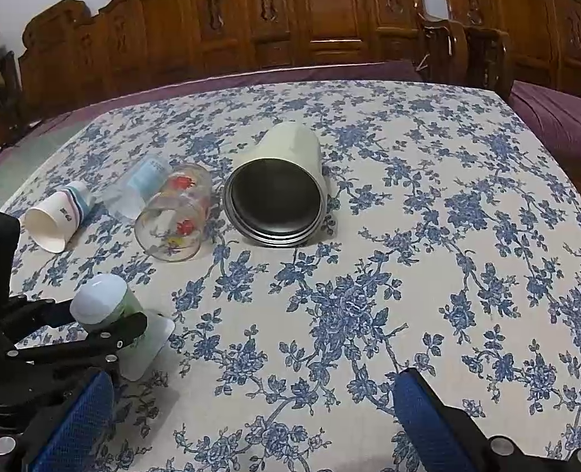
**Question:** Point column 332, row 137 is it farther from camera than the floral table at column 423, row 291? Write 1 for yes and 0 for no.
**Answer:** 1

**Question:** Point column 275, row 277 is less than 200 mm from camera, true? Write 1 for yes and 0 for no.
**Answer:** 0

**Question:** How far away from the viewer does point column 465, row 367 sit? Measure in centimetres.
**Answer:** The camera is 21.4 cm from point column 465, row 367.

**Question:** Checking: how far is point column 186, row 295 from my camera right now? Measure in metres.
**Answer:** Approximately 0.295 m.

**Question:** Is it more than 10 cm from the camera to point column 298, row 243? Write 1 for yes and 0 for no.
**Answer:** 1

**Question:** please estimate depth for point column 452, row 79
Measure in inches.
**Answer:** 27.6 in or so.

